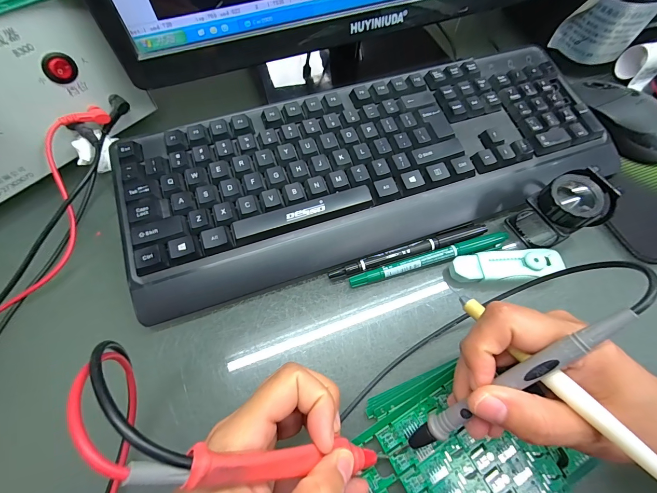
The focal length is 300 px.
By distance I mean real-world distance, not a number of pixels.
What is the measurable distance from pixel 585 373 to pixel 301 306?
17.2 cm

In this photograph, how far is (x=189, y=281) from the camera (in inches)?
8.99

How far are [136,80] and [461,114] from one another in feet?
0.944

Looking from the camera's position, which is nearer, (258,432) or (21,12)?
(258,432)

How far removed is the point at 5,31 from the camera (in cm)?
20.5

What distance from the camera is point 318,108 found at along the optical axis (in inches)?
10.87

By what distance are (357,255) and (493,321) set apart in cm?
11.7

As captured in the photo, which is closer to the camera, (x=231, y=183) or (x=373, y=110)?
(x=231, y=183)

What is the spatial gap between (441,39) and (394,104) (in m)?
0.182

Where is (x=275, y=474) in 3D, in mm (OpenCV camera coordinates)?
(-23, 97, 129)

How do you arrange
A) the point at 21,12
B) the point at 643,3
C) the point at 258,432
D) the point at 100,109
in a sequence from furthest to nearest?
1. the point at 643,3
2. the point at 100,109
3. the point at 21,12
4. the point at 258,432

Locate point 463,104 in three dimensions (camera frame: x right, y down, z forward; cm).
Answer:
(12.7, -13.4, 28.6)

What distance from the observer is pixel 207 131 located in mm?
262

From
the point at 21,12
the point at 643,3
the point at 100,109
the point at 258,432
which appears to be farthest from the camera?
the point at 643,3

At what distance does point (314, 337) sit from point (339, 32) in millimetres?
269

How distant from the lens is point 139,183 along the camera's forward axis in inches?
9.47

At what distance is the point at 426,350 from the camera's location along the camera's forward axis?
0.740 feet

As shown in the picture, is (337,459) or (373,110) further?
(373,110)

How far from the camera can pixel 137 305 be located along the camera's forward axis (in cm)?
22.1

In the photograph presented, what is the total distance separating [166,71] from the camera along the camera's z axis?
0.832 feet

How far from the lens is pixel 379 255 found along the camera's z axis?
0.818 feet

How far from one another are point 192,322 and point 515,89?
1.187 ft

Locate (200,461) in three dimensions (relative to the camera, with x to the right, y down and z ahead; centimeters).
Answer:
(-4.6, 7.7, 10.9)
